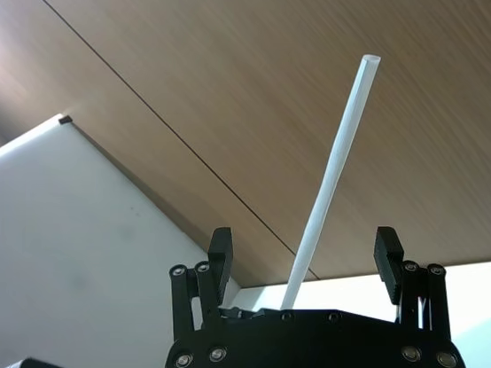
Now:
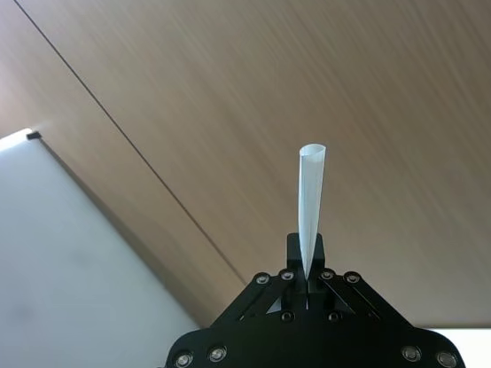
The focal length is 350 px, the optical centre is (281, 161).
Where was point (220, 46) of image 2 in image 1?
[236, 6]
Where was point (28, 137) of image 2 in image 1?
[60, 121]
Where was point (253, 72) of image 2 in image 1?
[273, 29]
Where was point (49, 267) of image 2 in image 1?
[96, 241]
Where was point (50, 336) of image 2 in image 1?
[107, 302]
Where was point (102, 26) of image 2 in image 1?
[117, 0]
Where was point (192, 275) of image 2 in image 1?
hidden
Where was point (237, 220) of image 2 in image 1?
[268, 181]
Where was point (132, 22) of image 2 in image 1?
out of view
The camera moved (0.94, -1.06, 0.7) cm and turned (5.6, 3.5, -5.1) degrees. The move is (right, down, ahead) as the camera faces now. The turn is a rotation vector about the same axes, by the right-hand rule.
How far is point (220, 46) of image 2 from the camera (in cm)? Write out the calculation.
Match in image 1: (236, 6)
Lens distortion: small
Without the rotation = (236, 6) rotated by (-5.6, -3.5, 5.1) degrees = (228, 40)
Shift in x = 228 - 220 = 8 px, too small to triangulate
Depth: about 41.3 cm
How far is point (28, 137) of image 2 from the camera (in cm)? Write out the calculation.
Match in image 1: (60, 121)
Lens distortion: small
Without the rotation = (60, 121) rotated by (-5.6, -3.5, 5.1) degrees = (34, 133)
Shift in x = 34 - 28 = 6 px, too small to triangulate
Depth: about 82.7 cm
